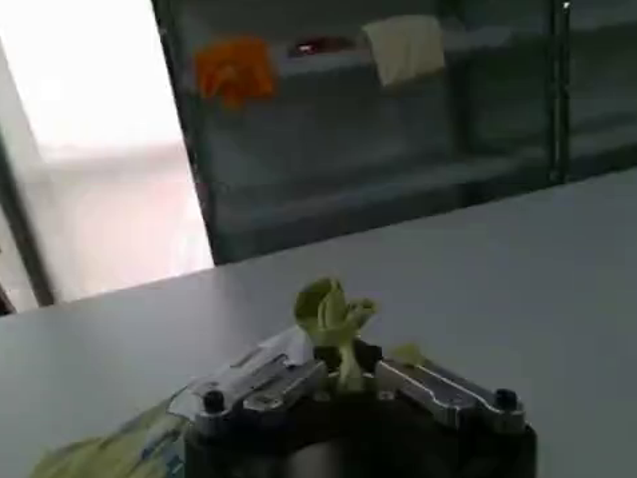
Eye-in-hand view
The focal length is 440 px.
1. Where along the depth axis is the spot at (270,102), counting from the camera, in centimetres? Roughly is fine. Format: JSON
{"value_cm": 145}
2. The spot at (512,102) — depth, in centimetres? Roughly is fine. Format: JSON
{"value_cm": 160}
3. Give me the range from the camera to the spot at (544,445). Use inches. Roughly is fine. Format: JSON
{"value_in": 9}
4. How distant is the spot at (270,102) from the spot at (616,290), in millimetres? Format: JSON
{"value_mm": 1247}
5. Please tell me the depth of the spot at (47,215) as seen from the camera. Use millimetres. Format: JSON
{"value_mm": 1603}
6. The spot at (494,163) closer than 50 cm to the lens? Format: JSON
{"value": false}
